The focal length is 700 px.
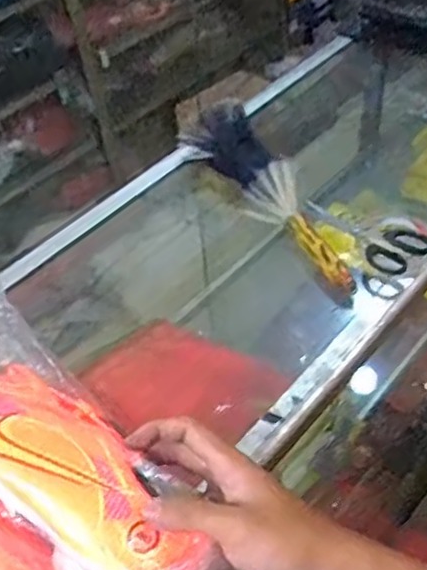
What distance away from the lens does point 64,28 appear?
217.5cm

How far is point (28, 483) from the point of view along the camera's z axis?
442 mm

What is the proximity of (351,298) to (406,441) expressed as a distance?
0.850 m

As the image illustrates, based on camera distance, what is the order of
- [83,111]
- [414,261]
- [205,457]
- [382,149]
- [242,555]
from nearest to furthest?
[242,555] → [205,457] → [414,261] → [382,149] → [83,111]

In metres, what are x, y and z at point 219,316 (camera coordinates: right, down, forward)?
(0.012, 0.061, 1.237)

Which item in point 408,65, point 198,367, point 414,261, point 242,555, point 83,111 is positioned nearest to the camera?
point 242,555

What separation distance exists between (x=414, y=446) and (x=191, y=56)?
1824mm

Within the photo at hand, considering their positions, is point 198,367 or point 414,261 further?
point 198,367

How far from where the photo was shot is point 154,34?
8.213ft

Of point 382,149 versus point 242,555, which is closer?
point 242,555

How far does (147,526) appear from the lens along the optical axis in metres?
0.413

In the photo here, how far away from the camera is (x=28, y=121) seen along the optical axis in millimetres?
2176

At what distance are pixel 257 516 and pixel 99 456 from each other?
0.372 feet

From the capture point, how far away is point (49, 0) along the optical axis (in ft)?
6.876

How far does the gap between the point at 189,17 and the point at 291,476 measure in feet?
7.358

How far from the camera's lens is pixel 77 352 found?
2.074m

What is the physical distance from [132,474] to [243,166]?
505 mm

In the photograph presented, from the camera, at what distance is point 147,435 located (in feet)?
1.508

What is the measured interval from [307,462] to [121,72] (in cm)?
191.7

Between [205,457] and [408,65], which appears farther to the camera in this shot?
[408,65]

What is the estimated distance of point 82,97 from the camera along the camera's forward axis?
2293 mm

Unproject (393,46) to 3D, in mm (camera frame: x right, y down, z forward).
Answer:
(302, -385, 1221)

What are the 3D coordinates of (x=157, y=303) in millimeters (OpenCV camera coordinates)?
(-187, 76, 2413)
